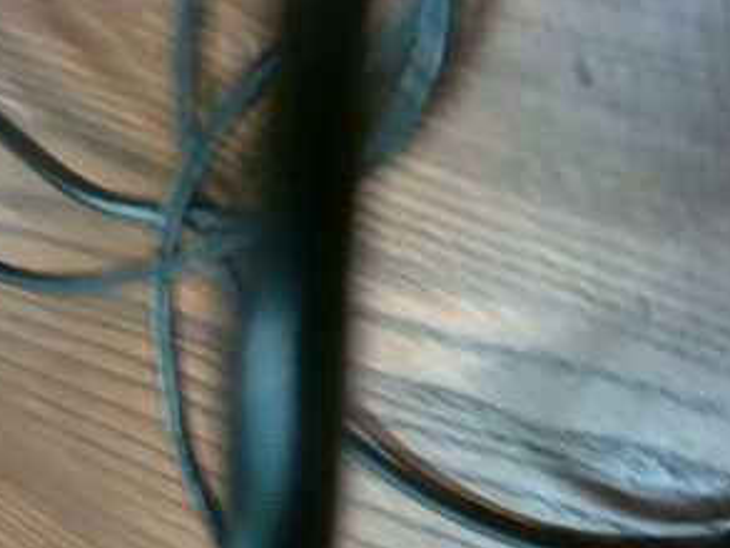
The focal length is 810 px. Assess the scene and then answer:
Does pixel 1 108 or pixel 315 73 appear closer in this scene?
pixel 315 73

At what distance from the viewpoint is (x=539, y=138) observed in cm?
12.8

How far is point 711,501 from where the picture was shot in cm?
13.3

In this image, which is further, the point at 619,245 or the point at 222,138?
the point at 222,138

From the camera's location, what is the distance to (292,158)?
0.487 feet

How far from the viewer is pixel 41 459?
0.222m

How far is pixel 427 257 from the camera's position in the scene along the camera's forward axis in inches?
5.66

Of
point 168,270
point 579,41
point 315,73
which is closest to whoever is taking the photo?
point 579,41

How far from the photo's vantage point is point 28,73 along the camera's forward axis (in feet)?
0.583

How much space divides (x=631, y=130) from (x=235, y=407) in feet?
0.322

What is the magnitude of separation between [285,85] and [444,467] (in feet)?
0.253

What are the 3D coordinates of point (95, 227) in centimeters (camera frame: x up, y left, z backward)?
(1.1, 6.2, -18.2)

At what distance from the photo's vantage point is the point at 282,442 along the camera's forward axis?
16.6 centimetres

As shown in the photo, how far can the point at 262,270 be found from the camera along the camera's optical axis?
15.7 cm

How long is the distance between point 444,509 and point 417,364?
0.097ft

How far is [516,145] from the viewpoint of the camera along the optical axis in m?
0.130

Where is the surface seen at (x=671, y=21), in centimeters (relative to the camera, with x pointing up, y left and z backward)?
(3.4, -4.1, -11.5)

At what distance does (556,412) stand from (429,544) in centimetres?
4.3

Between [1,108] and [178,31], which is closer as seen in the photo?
[178,31]

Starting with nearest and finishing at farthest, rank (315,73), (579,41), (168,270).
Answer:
(579,41) < (315,73) < (168,270)

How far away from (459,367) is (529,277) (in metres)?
0.022

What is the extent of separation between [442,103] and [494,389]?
0.050 metres

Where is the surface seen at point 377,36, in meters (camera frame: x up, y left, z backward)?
(0.039, -0.002, -0.135)
